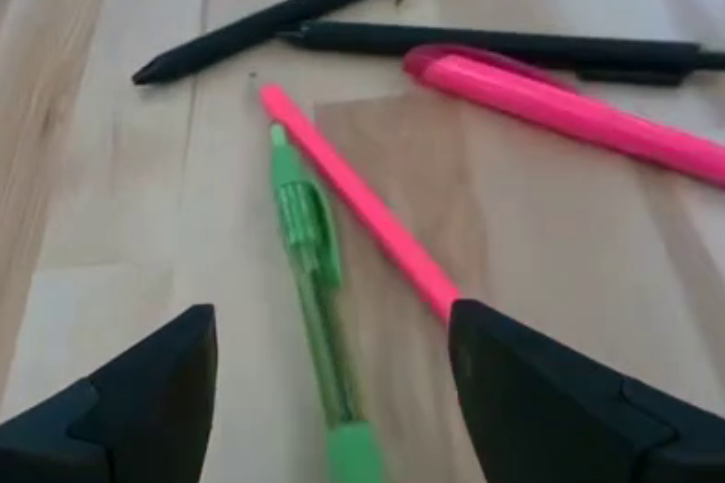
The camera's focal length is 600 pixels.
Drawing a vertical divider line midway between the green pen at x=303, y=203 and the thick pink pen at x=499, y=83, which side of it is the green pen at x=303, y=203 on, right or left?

Left

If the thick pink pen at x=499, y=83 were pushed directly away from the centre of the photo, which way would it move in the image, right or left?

Right

